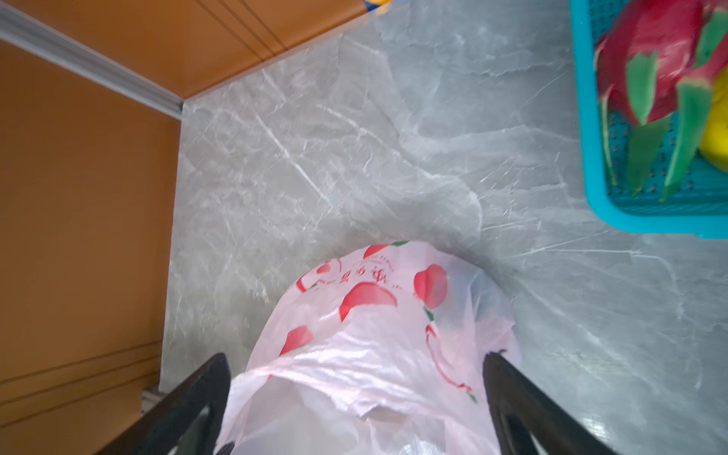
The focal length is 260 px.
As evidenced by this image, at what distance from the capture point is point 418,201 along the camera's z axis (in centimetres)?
39.1

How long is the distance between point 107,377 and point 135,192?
0.42 metres

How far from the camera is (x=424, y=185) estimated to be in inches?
15.37

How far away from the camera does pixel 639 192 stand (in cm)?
27.9

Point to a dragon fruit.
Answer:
(662, 59)

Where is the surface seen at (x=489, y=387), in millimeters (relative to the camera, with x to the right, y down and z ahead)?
(47, 56, 90)

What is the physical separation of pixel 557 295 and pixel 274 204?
47.6 cm

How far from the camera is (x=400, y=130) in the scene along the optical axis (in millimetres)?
419

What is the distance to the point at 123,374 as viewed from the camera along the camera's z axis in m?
0.62

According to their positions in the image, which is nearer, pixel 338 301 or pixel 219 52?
pixel 338 301

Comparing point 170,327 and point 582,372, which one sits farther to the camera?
point 170,327

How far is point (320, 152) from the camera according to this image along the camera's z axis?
19.15 inches

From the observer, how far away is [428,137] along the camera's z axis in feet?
1.30

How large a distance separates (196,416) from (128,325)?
776mm

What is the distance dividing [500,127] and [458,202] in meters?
0.11

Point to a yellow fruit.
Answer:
(719, 145)

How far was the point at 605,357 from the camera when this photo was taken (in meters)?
0.28

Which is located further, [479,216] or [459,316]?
[479,216]

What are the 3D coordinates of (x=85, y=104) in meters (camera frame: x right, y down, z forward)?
(-0.622, -0.249, 0.587)
